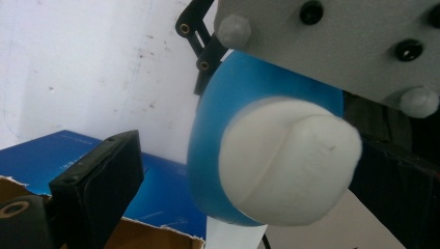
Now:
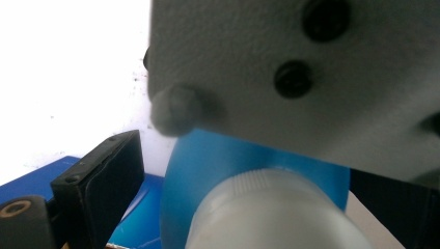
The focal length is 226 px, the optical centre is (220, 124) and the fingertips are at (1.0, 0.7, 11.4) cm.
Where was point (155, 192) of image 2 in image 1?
[155, 171]
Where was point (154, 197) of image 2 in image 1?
[155, 175]
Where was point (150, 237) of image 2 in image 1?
[152, 210]
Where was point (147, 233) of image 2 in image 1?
[150, 207]
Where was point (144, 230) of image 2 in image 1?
[147, 205]
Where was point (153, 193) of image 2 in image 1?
[153, 171]
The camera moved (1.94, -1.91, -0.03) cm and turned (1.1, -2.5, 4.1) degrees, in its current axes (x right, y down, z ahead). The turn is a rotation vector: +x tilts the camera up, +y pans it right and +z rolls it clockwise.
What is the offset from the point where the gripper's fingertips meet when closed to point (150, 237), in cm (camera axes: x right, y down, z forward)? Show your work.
Match in image 1: (152, 210)
Lens distortion: small
Without the rotation = (152, 210) rotated by (-1.1, 2.5, -4.1) degrees = (169, 218)
Disparity in x = 169 - 150 = 19 px
Pixels from centre = 169 - 220 = -51 px
Depth = (focal length * move right - pixels from centre * move ahead) / disparity = (226 * 1.94 - (-51) * (-0.03)) / 19 = (438.44 - 1.53) / 19 = 436.91 / 19 = 23.0 cm
Right of the camera = (x - centre x) * depth / focal length = (150 - 220) * 23.0 / 226 = -7.1 cm
Down from the camera = (y - centre y) * depth / focal length = (237 - 124) * 23.0 / 226 = 11.5 cm
From the fingertips = (right, down, depth) - fingertips = (-7.1, 11.5, 23.0) - (1.0, 0.7, 11.4) = (-8.1, 10.8, 11.6) cm
Between the fingers? no
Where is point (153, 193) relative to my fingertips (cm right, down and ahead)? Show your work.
Match in image 1: (153, 171)
Lens distortion: small
Without the rotation = (153, 171) rotated by (-1.1, 2.5, -4.1) degrees = (167, 179)
Disparity in x = 167 - 153 = 14 px
Pixels from centre = 167 - 220 = -53 px
Depth = (focal length * move right - pixels from centre * move ahead) / disparity = (226 * 1.94 - (-53) * (-0.03)) / 14 = (438.44 - 1.59) / 14 = 436.85 / 14 = 31.2 cm
Right of the camera = (x - centre x) * depth / focal length = (153 - 220) * 31.2 / 226 = -9.2 cm
Down from the camera = (y - centre y) * depth / focal length = (193 - 124) * 31.2 / 226 = 9.5 cm
From the fingertips = (right, down, depth) - fingertips = (-9.2, 9.5, 31.2) - (1.0, 0.7, 11.4) = (-10.2, 8.8, 19.8) cm
Between the fingers? no
